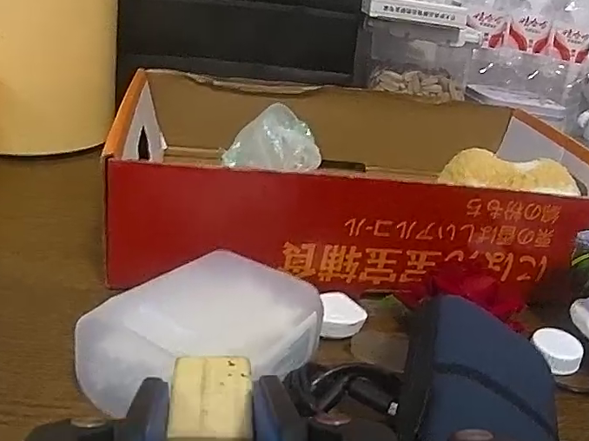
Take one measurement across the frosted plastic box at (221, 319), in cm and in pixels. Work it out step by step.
Actual size: about 10.1 cm
Edge pixels: (75, 356), (319, 295)
Apparent size = sqrt((319 - 75)^2 + (356 - 295)^2) = 252 px
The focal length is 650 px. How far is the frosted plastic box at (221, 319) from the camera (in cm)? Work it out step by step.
Distance = focal length * actual size / apparent size = 650 * 10.1 / 252 = 26.1 cm
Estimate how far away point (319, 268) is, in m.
0.329
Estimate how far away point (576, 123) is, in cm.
74.0
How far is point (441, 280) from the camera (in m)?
0.309
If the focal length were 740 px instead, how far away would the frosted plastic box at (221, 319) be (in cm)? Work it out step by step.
Distance = focal length * actual size / apparent size = 740 * 10.1 / 252 = 29.7 cm
